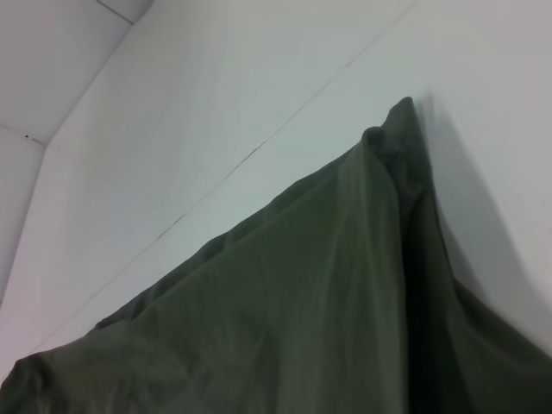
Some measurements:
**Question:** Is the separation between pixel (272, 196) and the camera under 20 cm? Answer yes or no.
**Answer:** no

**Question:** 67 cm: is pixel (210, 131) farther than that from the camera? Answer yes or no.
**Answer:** no

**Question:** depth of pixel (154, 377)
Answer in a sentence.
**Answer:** The estimated depth of pixel (154, 377) from the camera is 41.3 cm.

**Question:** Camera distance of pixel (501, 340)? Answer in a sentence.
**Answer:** In camera coordinates, pixel (501, 340) has a depth of 21.4 cm.

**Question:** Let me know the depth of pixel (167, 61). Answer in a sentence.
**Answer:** Along the camera's viewing axis, pixel (167, 61) is 75.4 cm out.

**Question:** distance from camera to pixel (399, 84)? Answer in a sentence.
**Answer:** The range from the camera to pixel (399, 84) is 33.0 cm.

